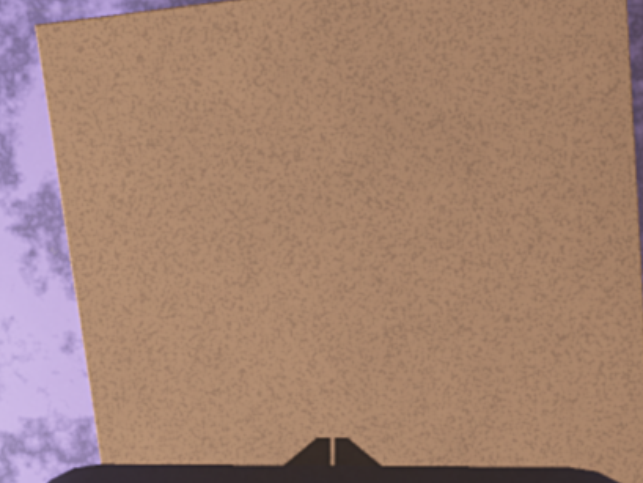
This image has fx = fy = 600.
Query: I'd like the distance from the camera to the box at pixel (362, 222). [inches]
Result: around 7.7 inches
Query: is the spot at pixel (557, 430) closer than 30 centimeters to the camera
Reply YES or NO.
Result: YES
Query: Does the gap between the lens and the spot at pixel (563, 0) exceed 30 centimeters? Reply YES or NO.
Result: NO
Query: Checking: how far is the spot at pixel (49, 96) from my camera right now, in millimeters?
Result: around 194 millimeters
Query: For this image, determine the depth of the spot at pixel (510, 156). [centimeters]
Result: around 19.1 centimeters
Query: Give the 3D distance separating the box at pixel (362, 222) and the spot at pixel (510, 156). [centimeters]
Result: around 5.1 centimeters
